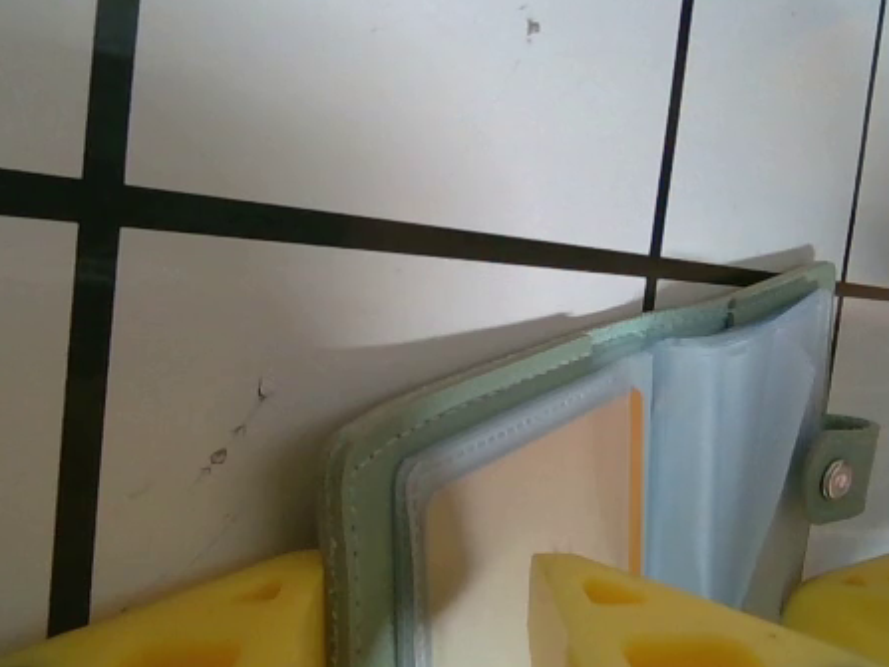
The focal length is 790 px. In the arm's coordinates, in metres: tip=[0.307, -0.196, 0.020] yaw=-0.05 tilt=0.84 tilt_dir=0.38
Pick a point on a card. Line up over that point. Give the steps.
Card: pixel (555, 496)
Where the gripper would land: (427, 585)
Offset right in the picture ≈ 0.028 m
Offset up in the picture ≈ 0.002 m
Picture right, in the arm's axes = (cos(yaw), sin(yaw)) = (cos(-0.05), sin(-0.05)) = (0.999, -0.050)
Picture up, in the arm's axes = (-sin(yaw), cos(yaw)) = (0.050, 0.999)
Move = offset right × picture right + offset up × picture up = 0.028 × (0.999, -0.050) + 0.002 × (0.050, 0.999) = (0.028, 0.001) m
New position = tip + move = (0.307, -0.196) + (0.028, 0.001) = (0.335, -0.195) m
Length of the move = √(0.028² + 0.001²) = 0.028 m
Lined up to begin with (within 0.02 m)? 0.028 ≥ 0.02, so no
